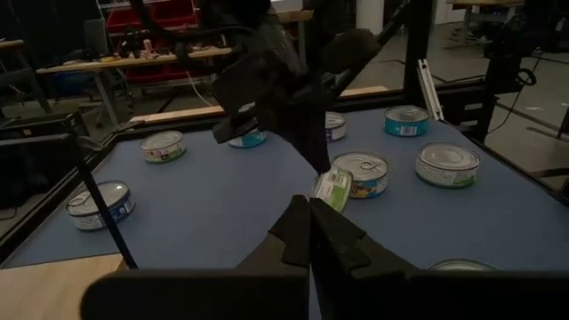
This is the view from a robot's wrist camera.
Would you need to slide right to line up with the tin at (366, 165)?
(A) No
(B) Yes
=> (B)
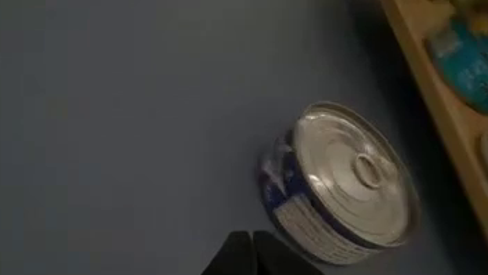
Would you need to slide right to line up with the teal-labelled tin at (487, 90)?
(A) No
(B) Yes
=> (B)
